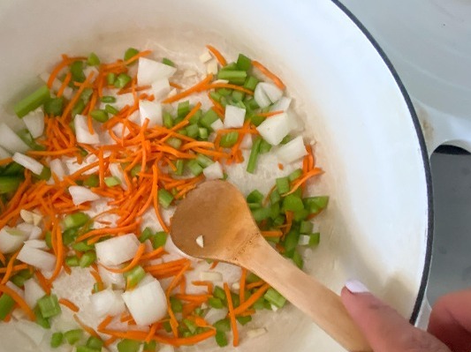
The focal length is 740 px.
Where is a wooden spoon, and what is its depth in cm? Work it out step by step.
Position in the image: (256, 256)
Edge pixels: (184, 199), (371, 349)
Apparent size = √((371 − 184)² + (349 − 199)²) = 240 px
True size ≈ 13.2 cm
Depth = focal length × true size / apparent size = 740 × 13.2 / 240 = 40.7 cm
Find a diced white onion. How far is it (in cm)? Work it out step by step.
Position in the image: (146, 303)
Edge pixels: (138, 325), (155, 280)
Apparent size = √((155 − 138)² + (325 − 280)²) = 48 px
True size ≈ 2.7 cm
Depth = focal length × true size / apparent size = 740 × 2.7 / 48 = 41.6 cm
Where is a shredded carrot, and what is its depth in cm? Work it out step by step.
Position in the image: (231, 316)
Edge pixels: (225, 283), (237, 345)
Apparent size = √((237 − 225)² + (345 − 283)²) = 63 px
True size ≈ 3.7 cm
Depth = focal length × true size / apparent size = 740 × 3.7 / 63 = 43.5 cm
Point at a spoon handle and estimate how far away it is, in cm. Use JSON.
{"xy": [306, 295], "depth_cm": 36.5}
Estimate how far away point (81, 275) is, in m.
0.452
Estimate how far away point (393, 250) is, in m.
0.374
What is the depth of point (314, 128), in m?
0.448
